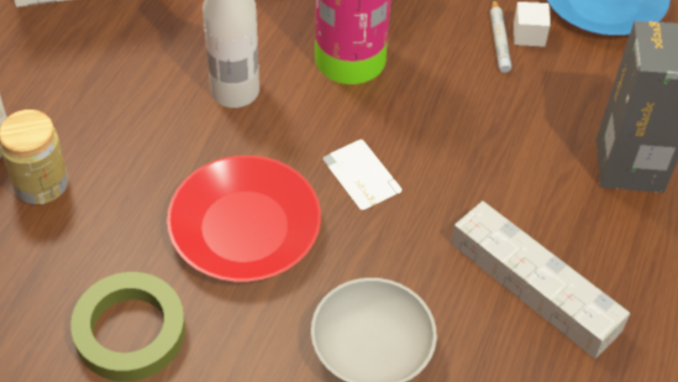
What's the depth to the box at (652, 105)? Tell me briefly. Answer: 1.19m from the camera.
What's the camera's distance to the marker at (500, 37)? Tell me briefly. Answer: Roughly 1.43m.
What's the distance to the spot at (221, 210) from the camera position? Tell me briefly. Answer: 1.27m, roughly.
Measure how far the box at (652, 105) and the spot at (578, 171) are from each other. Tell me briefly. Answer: My estimate is 0.15m.
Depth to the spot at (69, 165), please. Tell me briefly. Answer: Roughly 1.31m.
